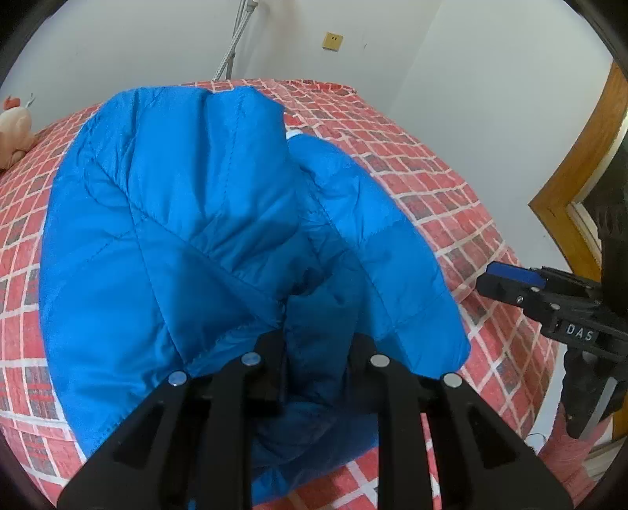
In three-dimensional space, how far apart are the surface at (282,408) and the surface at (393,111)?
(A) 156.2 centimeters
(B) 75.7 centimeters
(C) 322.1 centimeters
(A) 156.2 centimeters
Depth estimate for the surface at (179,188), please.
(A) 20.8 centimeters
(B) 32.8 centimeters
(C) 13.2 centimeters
(C) 13.2 centimeters
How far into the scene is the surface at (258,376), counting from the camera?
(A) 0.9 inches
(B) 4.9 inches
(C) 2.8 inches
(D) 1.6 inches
(C) 2.8 inches
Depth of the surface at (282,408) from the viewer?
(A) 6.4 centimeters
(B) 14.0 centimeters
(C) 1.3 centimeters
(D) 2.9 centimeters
(A) 6.4 centimeters
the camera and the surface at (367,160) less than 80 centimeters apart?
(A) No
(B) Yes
(B) Yes
